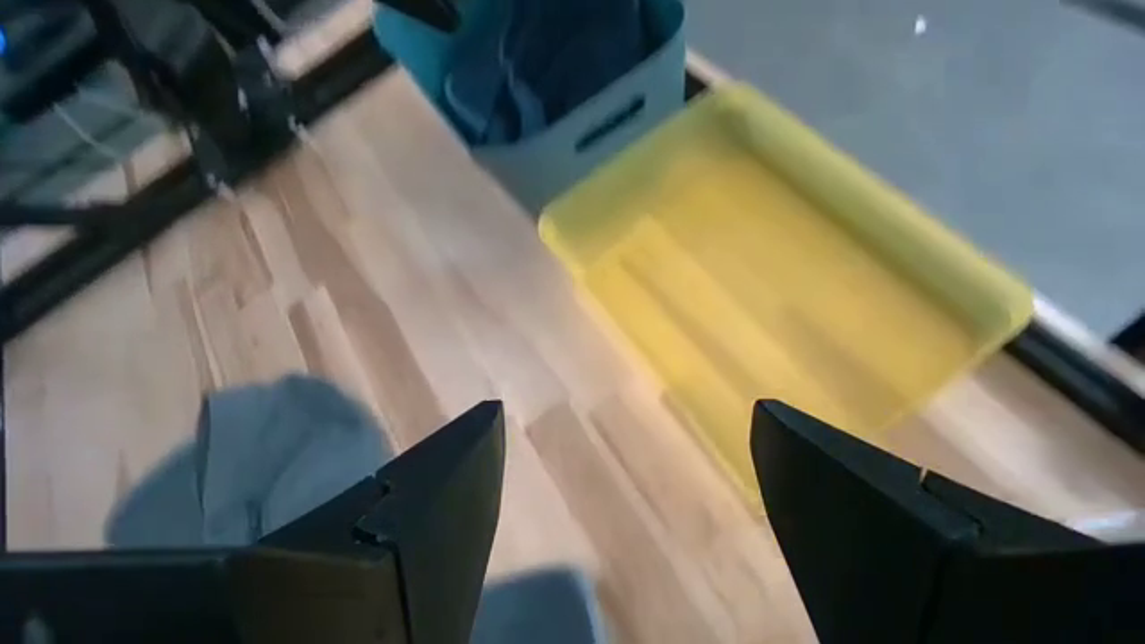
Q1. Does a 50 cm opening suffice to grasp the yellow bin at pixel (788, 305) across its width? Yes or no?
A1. yes

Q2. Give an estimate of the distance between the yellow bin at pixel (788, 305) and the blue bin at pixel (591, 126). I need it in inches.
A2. 7.4 in

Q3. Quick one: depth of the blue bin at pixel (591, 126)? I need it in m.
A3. 0.402 m

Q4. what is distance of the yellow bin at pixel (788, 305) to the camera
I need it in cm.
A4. 41.5 cm

